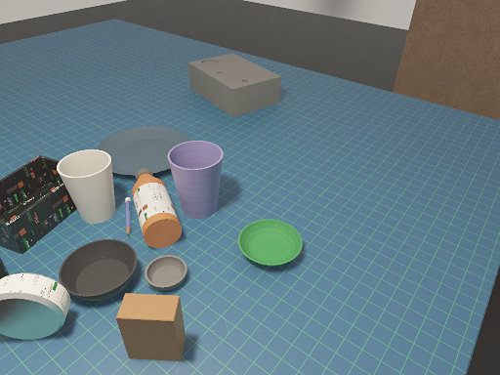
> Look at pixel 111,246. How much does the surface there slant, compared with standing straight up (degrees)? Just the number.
23
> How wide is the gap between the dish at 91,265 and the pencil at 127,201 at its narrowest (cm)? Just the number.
3.8
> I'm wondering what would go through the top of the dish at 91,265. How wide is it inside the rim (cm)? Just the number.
9.4
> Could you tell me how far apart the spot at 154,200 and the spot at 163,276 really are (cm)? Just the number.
11.8
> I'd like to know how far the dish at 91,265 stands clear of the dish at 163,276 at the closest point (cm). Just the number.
1.3
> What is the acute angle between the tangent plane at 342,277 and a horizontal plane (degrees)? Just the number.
0
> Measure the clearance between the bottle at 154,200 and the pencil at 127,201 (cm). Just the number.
1.3
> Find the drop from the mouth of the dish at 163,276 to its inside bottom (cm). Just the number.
1.3
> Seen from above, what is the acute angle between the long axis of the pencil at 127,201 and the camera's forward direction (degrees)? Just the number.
15
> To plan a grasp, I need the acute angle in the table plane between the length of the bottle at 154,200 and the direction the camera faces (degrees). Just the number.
23
